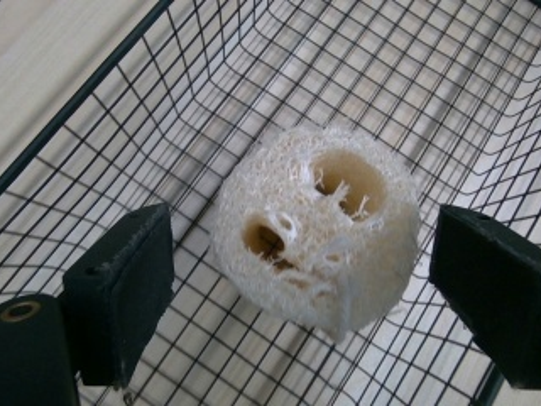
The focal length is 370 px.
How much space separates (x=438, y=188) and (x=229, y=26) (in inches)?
5.67

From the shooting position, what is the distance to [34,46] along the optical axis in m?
0.194

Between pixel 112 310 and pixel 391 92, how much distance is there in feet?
0.607

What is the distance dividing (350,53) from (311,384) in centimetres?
17.5

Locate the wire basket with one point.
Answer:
(124,93)

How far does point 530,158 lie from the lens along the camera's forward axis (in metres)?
0.204

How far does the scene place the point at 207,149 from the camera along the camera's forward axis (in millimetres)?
188

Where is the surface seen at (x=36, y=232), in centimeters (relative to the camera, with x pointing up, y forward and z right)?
(-1.4, 17.4, -11.2)

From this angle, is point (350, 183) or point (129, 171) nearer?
point (350, 183)

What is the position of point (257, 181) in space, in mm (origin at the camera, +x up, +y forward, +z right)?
(6, 108, -4)

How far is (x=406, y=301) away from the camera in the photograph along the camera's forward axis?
182 millimetres

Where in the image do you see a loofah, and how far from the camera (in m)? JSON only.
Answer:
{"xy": [316, 229], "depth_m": 0.102}

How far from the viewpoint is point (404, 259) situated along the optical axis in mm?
102

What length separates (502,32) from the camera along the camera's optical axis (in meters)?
0.217

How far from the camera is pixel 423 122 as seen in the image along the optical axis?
20.1cm

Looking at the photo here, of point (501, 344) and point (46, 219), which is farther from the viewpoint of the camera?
point (46, 219)

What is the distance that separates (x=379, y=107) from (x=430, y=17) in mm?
68

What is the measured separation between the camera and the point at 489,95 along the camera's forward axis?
0.683ft

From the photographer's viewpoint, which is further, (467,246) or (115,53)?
(115,53)
